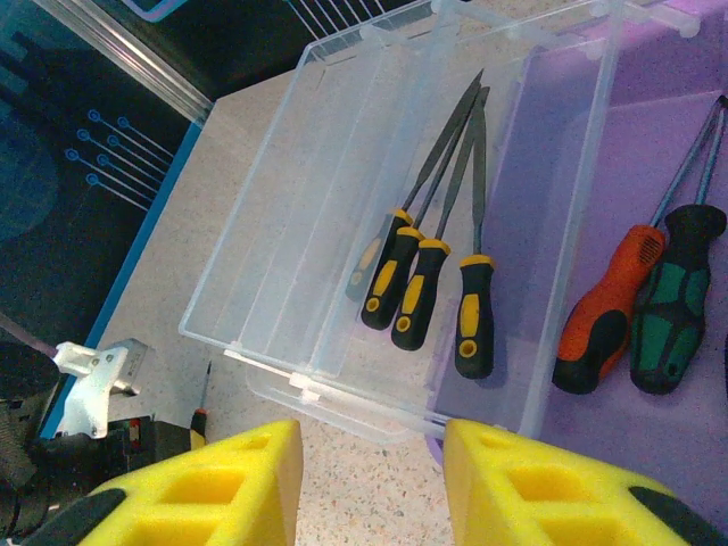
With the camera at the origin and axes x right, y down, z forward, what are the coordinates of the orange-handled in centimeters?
(11.7, 3.1, 22.5)
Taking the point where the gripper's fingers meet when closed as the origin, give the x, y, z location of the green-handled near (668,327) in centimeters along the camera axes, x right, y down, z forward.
(14.2, -1.1, 11.6)
